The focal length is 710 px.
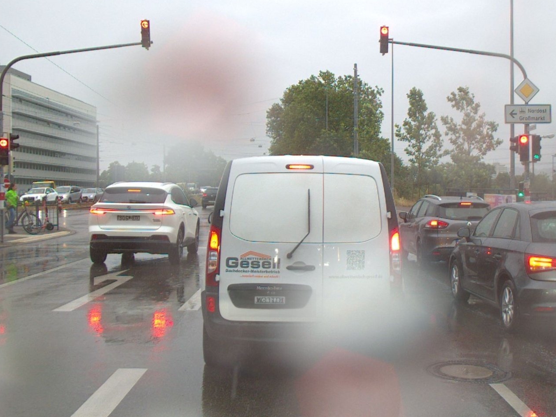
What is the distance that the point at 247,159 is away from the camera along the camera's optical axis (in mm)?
5869

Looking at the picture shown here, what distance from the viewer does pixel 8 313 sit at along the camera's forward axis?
23.2 meters

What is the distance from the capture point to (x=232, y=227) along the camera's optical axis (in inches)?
228

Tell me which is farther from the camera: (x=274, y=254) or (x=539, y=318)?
(x=539, y=318)

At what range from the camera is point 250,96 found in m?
5.77

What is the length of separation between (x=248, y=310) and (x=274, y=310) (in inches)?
8.2

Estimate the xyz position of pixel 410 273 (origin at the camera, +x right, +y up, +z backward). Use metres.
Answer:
(1.09, -0.51, -5.81)

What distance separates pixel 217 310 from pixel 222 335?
20 centimetres

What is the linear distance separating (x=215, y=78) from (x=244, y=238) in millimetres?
1251

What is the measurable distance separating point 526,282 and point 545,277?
0.20 metres

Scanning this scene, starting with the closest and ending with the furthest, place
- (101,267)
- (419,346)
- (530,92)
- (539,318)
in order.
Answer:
(419,346) → (539,318) → (101,267) → (530,92)

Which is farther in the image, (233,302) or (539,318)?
(539,318)

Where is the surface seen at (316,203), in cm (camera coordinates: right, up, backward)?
(31, 4, -578)

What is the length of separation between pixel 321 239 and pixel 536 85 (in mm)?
19207

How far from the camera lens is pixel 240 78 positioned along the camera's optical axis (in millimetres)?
5619

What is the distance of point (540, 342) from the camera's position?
709 centimetres

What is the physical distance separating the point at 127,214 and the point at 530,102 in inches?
568

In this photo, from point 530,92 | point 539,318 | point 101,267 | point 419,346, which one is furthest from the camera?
point 530,92

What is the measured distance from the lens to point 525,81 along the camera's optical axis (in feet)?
74.5

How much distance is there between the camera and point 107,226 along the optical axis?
14357 mm

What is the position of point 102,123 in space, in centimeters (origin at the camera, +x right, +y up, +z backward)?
(-349, 161, -1427)

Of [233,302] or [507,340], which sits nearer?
[233,302]

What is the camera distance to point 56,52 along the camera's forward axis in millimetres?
22898
